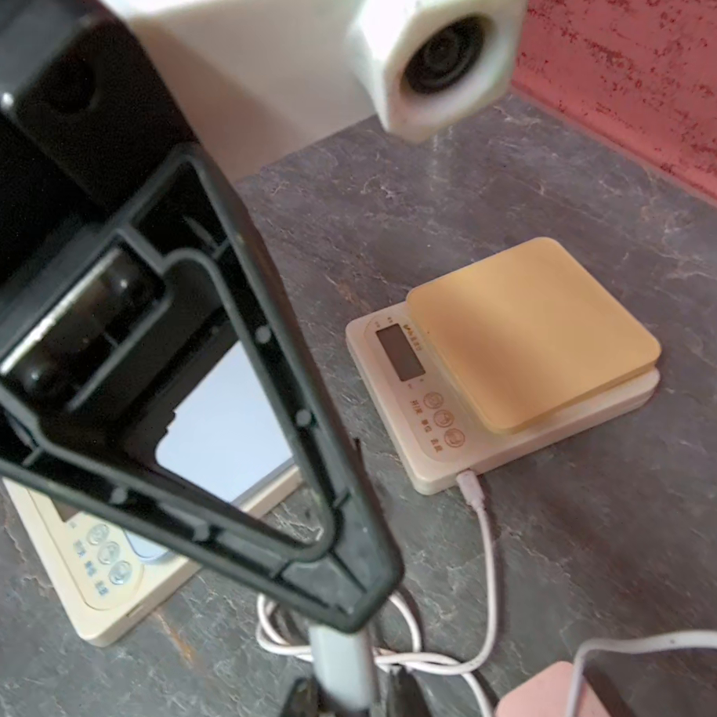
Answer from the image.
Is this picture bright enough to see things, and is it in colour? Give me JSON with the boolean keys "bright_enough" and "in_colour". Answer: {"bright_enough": true, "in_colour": true}
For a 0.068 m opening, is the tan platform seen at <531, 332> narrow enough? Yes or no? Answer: no
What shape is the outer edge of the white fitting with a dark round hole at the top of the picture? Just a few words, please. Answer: Roughly hexagonal, like a nut
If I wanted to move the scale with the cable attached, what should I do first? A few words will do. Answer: Unplug its cable gently
